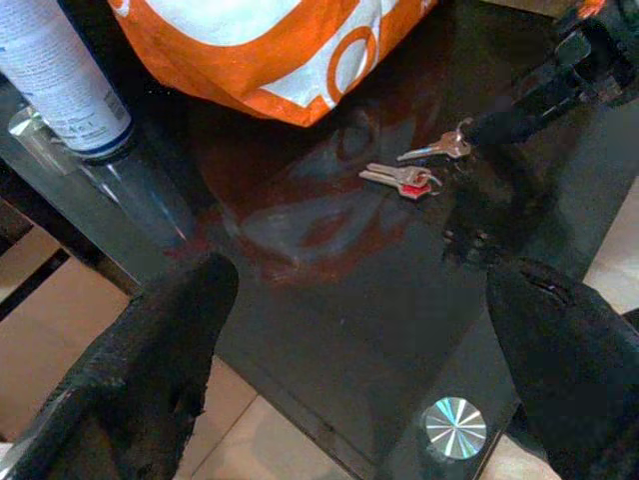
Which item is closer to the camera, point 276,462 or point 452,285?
point 452,285

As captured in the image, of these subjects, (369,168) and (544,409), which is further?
(369,168)

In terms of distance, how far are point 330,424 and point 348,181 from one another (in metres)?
0.164

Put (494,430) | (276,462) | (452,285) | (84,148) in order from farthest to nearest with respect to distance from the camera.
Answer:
1. (276,462)
2. (84,148)
3. (452,285)
4. (494,430)

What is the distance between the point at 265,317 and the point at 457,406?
0.120m

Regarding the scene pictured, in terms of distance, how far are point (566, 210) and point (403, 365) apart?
14.6 centimetres

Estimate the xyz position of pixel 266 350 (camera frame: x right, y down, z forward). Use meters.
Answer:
(-0.034, 0.064, 0.243)

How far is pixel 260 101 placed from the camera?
300 millimetres

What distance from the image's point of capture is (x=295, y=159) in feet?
1.049

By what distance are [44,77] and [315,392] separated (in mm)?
285

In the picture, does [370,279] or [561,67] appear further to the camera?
[370,279]

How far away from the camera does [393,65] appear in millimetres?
360

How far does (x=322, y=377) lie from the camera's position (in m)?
0.229

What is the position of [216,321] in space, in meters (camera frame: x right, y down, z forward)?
(-0.023, 0.017, 0.089)

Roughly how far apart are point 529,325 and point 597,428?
0.072 feet

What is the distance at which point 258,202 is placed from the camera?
0.996 ft

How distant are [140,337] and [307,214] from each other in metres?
0.229

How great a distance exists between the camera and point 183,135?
0.356 m

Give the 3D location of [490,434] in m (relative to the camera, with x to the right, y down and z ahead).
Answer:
(0.083, 0.096, 0.203)

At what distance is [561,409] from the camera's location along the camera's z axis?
0.237 feet

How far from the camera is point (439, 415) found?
21.0 centimetres

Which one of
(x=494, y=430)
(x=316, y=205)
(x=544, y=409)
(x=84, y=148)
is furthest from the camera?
(x=84, y=148)

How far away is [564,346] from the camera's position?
0.072m
